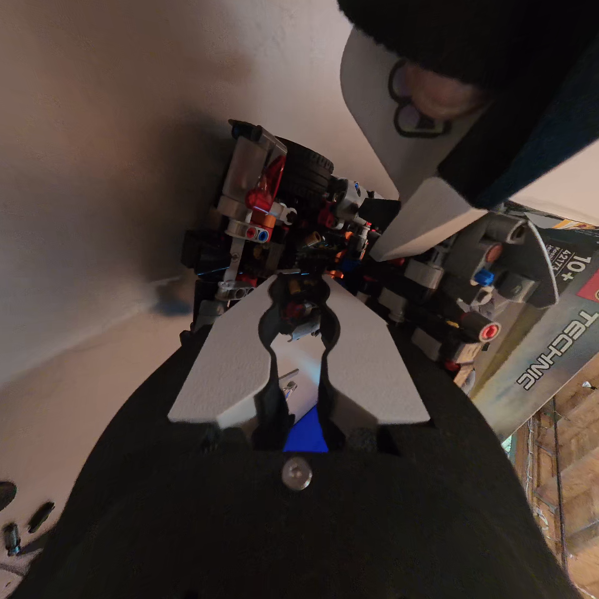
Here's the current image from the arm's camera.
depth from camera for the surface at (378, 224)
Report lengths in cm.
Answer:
Roughly 13.7 centimetres from the viewpoint.
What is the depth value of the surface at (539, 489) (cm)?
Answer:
Depth: 397.9 centimetres.
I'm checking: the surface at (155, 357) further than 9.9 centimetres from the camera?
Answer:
yes
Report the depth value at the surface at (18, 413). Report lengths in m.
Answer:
0.120 metres.
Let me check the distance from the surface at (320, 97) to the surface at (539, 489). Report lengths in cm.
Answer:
622.3 centimetres
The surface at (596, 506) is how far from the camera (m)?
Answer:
Maybe 3.330 metres.
